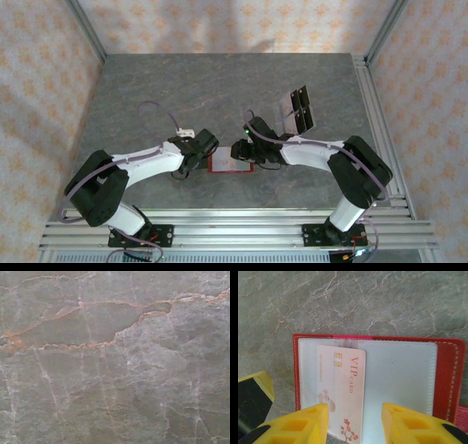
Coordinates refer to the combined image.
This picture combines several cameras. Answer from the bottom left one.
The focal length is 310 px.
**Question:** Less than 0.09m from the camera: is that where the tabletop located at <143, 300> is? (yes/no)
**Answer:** no

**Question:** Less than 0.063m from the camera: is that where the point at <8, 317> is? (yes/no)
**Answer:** no

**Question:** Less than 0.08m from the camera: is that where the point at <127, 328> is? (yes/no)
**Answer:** no

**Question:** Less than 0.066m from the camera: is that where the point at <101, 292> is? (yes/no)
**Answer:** no

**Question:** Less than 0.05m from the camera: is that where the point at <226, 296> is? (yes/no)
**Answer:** no

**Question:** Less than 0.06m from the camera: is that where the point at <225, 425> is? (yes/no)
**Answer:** no

